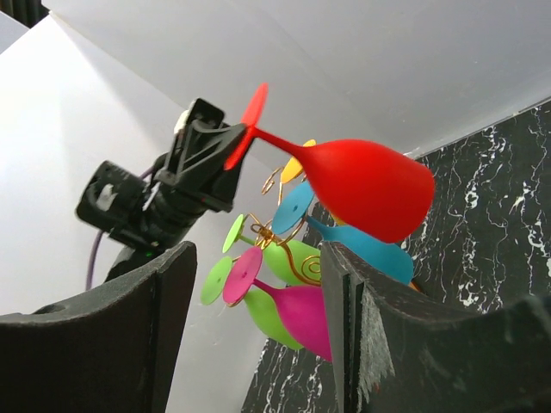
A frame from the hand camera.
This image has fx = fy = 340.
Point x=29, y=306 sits 28.4 inches from the camera.
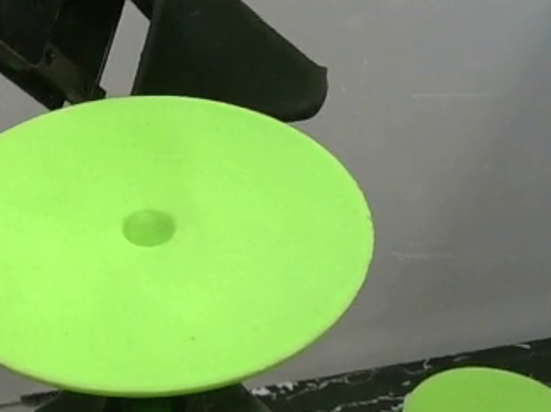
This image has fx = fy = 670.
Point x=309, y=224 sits 4.4 inches from the camera.
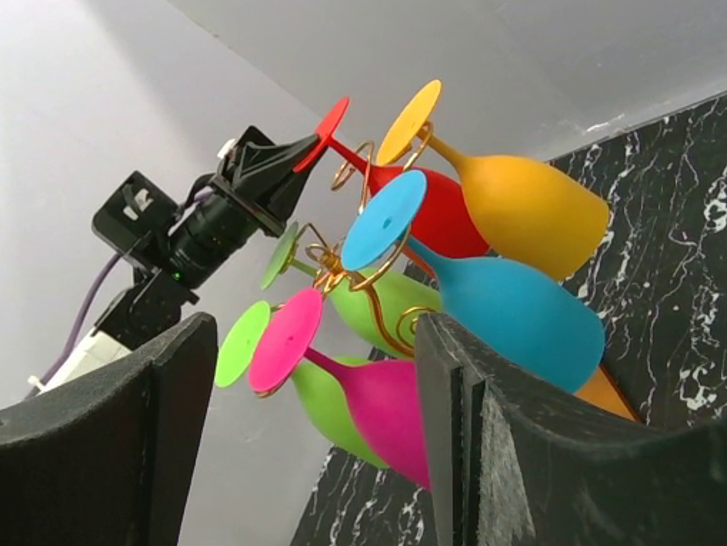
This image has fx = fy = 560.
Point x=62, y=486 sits 2.5 inches from the camera.
